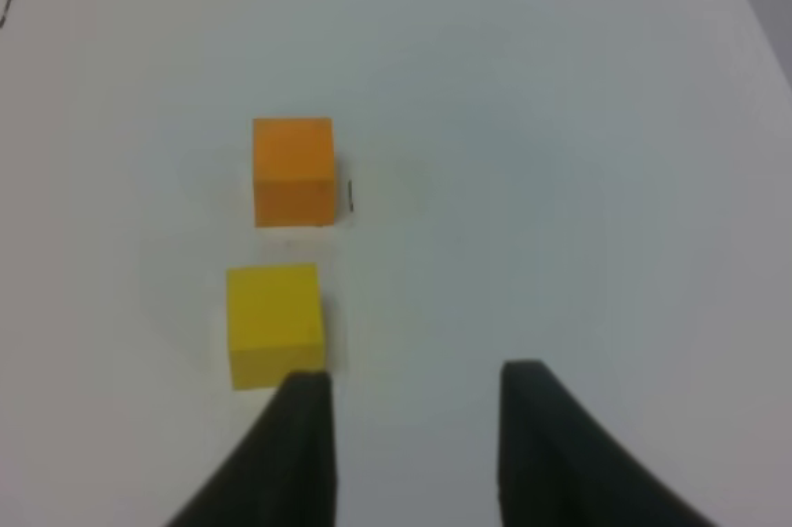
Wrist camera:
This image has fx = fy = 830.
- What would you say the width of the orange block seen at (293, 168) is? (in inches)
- ~1.5 inches.
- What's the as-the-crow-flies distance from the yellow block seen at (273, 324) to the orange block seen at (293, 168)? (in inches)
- ~3.2 inches.
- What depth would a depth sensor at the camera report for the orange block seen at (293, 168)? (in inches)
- ~15.5 inches.
